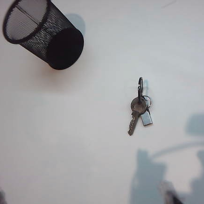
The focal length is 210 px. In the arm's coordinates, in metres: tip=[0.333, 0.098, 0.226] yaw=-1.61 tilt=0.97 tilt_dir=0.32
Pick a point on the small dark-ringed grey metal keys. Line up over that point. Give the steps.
Small dark-ringed grey metal keys: at (139, 108)
Spot straight below the gripper: (168, 190)
Offset right in the picture ≈ -0.029 m
Offset up in the picture ≈ 0.105 m
Picture right, in the arm's axes = (cos(yaw), sin(yaw)) = (cos(-1.61), sin(-1.61)) = (-0.039, -0.999)
Picture up, in the arm's axes = (-sin(yaw), cos(yaw)) = (0.999, -0.039)
Move = offset right × picture right + offset up × picture up = -0.029 × (-0.039, -0.999) + 0.105 × (0.999, -0.039) = (0.106, 0.025) m
New position = tip + move = (0.333, 0.098) + (0.106, 0.025) = (0.439, 0.123) m
Distance to move = √(0.106² + 0.025²) = 0.109 m
Lined up already (within 0.02 m)? 0.109 ≥ 0.02, so no
